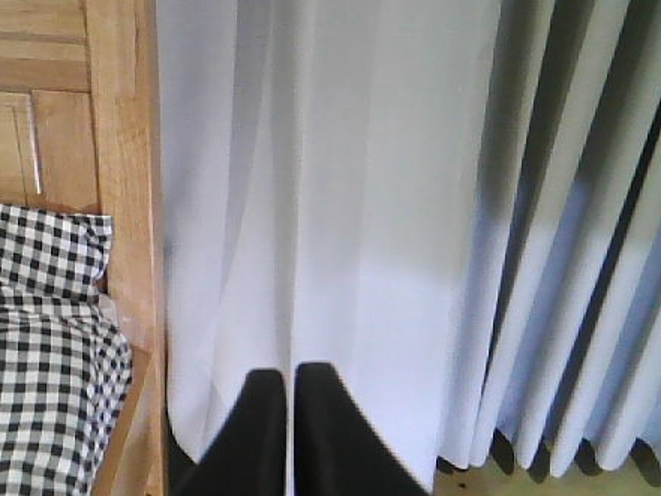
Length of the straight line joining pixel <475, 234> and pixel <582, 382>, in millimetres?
353 millimetres
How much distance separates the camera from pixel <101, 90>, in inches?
30.8 inches
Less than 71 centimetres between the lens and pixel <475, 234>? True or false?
false
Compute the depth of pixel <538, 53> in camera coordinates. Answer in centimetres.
92.0 centimetres
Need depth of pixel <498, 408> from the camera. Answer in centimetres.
126.9 centimetres
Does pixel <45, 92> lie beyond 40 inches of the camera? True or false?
false
